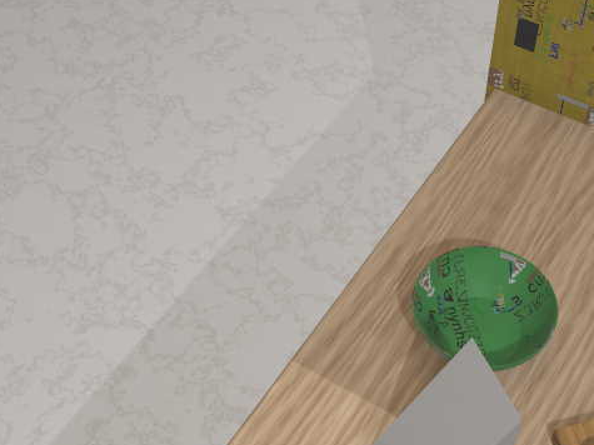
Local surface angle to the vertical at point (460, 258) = 20 deg
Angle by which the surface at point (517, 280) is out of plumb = 32 deg
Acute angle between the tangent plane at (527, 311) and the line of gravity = 39 deg
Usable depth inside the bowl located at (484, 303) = 47 millimetres
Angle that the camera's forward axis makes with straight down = 39 deg
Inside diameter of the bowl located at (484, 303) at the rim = 137 millimetres
